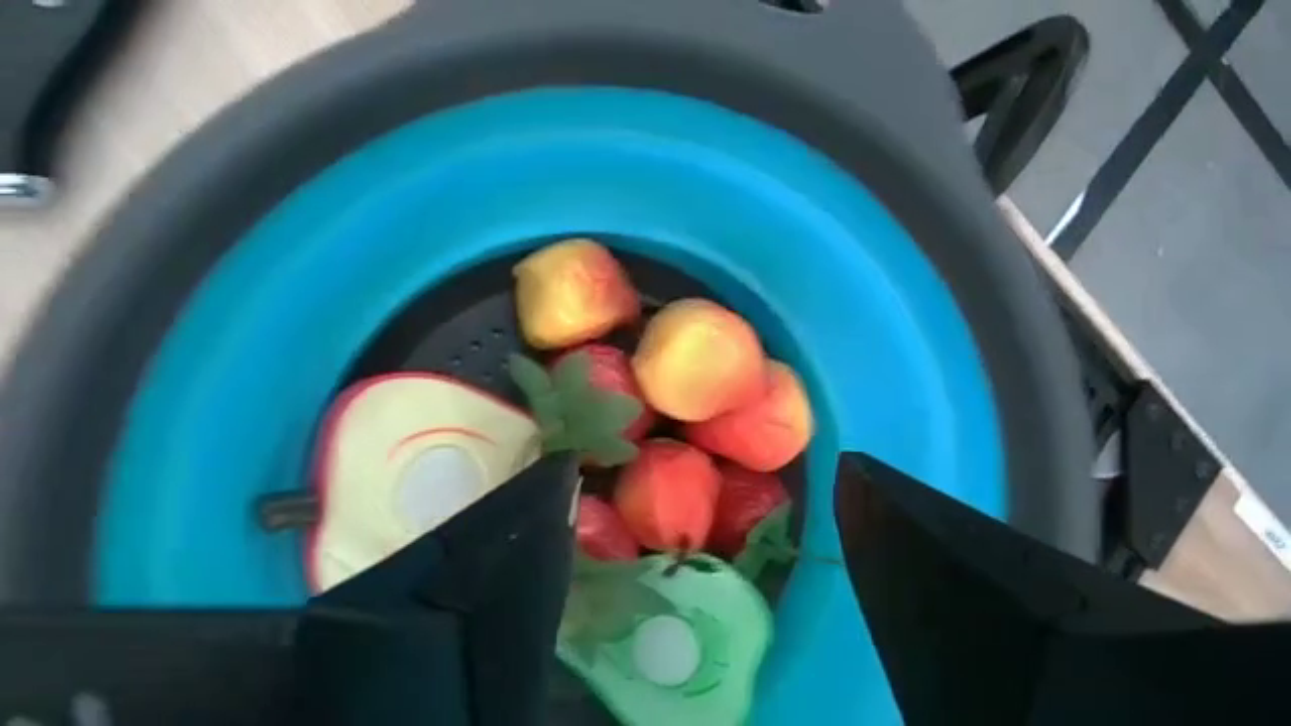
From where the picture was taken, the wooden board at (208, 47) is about six inches away.
